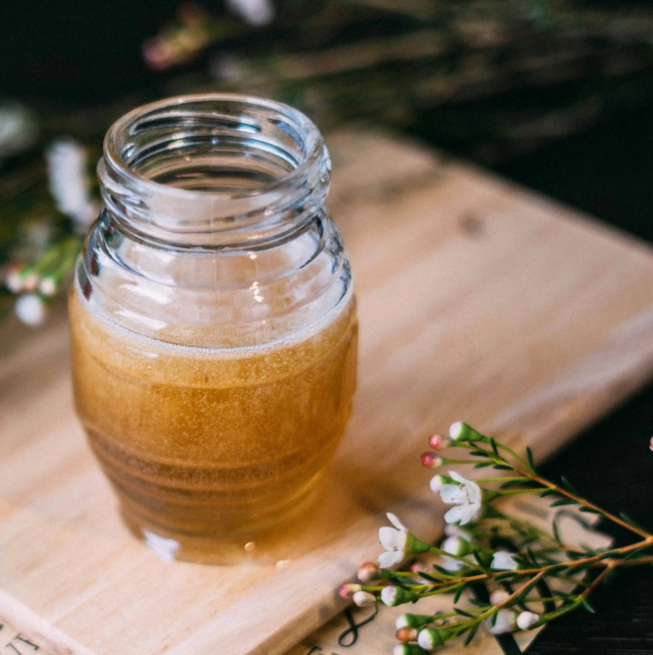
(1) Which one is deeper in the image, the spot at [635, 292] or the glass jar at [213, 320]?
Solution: The spot at [635, 292]
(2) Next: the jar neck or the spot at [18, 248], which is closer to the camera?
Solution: The jar neck
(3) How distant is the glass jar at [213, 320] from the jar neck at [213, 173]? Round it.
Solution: 5cm
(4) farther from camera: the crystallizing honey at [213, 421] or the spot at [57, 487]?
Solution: The spot at [57, 487]
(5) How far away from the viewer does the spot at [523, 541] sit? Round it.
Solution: 31cm
